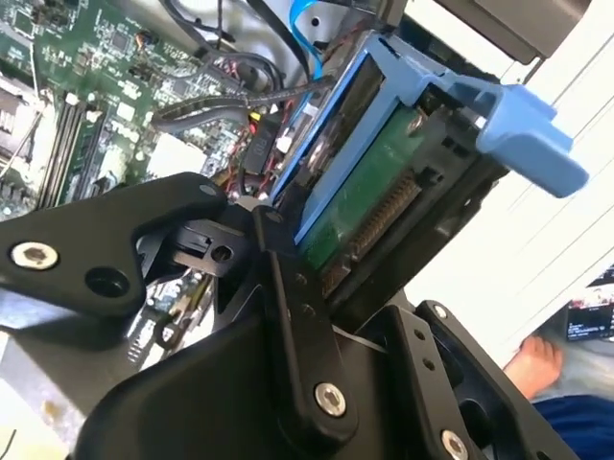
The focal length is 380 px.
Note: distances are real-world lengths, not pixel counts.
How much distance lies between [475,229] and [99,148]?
38.3 centimetres

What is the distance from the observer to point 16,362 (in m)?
0.061

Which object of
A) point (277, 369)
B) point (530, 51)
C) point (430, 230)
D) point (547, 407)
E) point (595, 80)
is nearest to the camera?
point (277, 369)

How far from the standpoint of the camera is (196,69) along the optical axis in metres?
0.323

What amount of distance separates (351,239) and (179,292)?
14.33 inches

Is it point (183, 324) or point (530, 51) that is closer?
point (530, 51)

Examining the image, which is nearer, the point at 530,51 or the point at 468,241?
the point at 530,51

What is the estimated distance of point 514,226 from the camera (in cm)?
38.4

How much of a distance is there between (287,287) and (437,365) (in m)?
0.040

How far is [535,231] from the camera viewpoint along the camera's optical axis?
1.260 feet

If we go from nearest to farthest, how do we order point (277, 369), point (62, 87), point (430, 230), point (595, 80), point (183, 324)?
1. point (277, 369)
2. point (430, 230)
3. point (595, 80)
4. point (62, 87)
5. point (183, 324)

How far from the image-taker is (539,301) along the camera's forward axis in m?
0.425

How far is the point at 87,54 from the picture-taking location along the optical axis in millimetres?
326

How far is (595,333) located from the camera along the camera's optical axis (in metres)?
0.583

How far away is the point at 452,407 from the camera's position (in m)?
0.078

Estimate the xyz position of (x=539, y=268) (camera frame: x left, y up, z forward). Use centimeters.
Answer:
(-25.1, -4.4, 40.4)

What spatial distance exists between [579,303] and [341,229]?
60.5cm

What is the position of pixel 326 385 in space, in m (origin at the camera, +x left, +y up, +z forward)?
(-0.004, -0.027, 0.066)

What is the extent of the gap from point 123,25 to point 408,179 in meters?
0.326

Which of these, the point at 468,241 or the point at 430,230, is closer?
the point at 430,230

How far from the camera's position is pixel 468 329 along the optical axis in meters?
0.451

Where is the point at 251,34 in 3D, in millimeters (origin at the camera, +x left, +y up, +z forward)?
(45, 163, 318)

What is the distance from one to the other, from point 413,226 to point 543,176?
0.098ft
